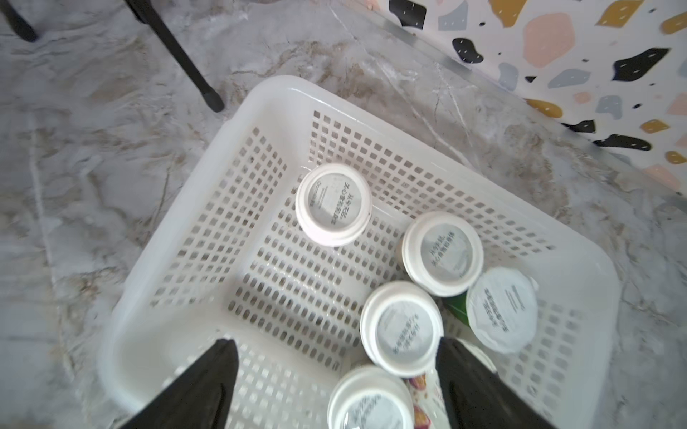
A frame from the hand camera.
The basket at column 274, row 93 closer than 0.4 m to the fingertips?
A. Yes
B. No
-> A
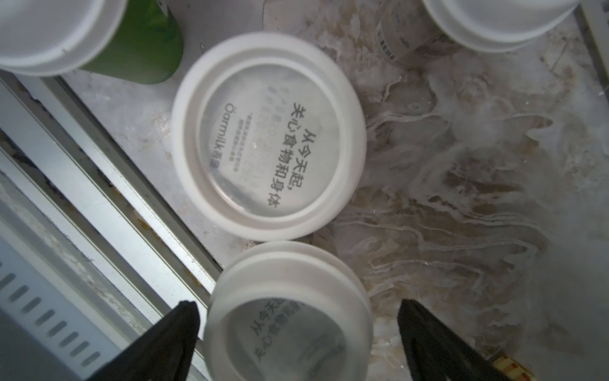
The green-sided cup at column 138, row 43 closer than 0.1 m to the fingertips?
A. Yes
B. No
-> B
